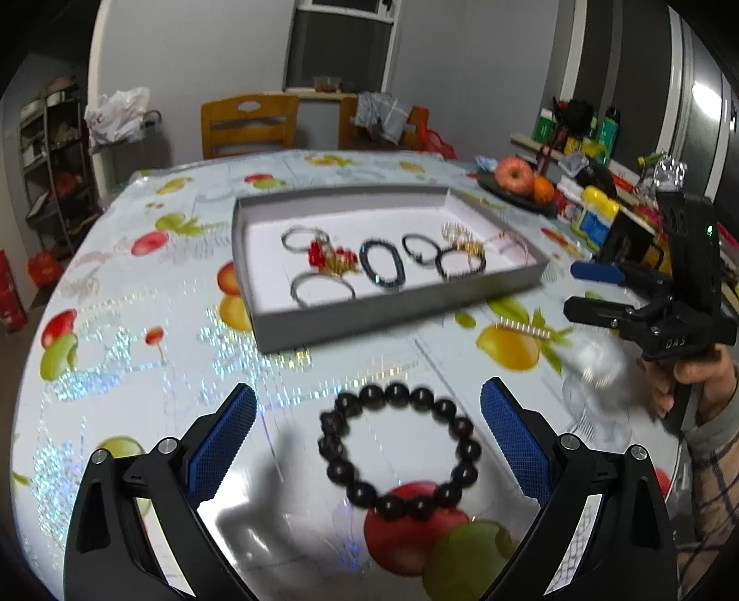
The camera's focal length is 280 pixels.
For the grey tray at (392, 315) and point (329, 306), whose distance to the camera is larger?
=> The grey tray at (392, 315).
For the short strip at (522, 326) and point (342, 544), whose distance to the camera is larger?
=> The short strip at (522, 326).
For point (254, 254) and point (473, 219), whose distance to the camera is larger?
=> Point (473, 219).
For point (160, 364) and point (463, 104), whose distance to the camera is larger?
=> Point (463, 104).
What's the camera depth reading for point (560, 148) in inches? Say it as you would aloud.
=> Thirty-one inches.
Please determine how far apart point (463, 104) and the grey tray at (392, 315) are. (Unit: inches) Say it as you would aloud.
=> Fifty-nine inches.
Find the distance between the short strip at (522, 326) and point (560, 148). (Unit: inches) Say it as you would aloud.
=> Forty-one inches.
